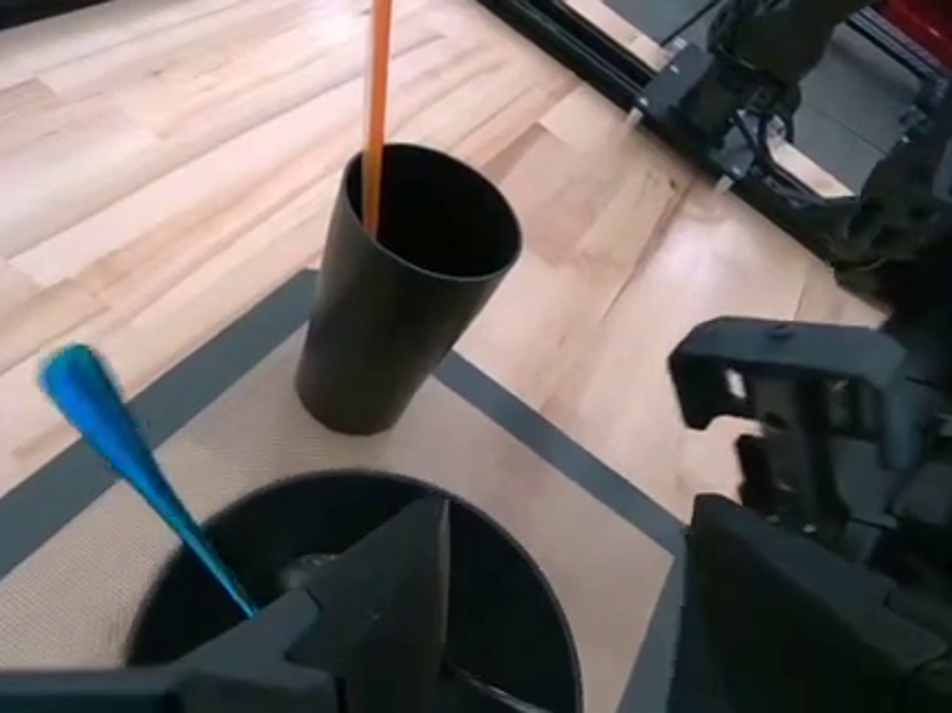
The maximum extent of the cup at (411, 279) is roughly 136 mm.
The real width of the cup at (411, 279) is roughly 63 mm.
As the crow flies, the cup at (411, 279) to the orange stick at (377, 81) is 75 mm.
From where the picture was taken, the orange stick is about 267 mm away.
